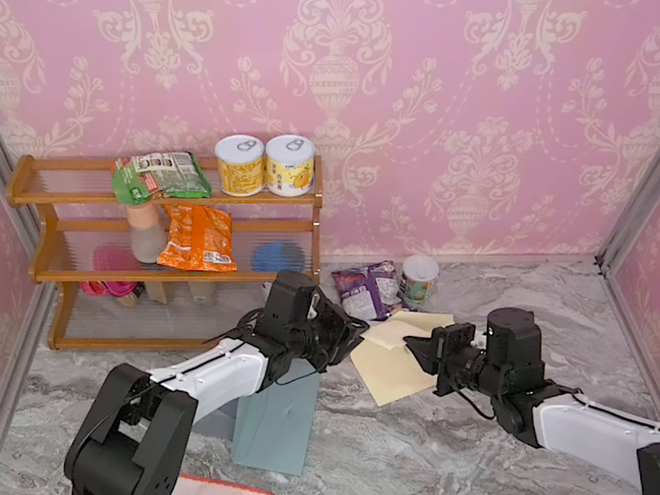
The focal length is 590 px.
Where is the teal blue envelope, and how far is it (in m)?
(273, 430), 0.977 m
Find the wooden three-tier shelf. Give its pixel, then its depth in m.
(102, 220), 1.179 m
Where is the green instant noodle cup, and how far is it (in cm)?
(419, 271), 112.1 cm
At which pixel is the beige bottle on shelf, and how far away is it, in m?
(148, 236), 0.986 m
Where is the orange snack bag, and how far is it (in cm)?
(198, 238), 99.9 cm
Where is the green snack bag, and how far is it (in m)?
(137, 181), 0.883 m
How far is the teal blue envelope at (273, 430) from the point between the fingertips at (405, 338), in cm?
26.7
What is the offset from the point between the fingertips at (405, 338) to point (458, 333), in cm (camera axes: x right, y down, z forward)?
5.9, -1.1, -8.8
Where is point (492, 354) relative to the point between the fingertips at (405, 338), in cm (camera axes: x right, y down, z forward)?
8.3, 1.4, -16.4
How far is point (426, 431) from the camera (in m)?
0.980
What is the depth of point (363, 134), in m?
1.034
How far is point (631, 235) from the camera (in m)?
1.179
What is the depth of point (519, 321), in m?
0.738
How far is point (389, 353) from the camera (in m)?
1.065
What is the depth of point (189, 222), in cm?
101.7
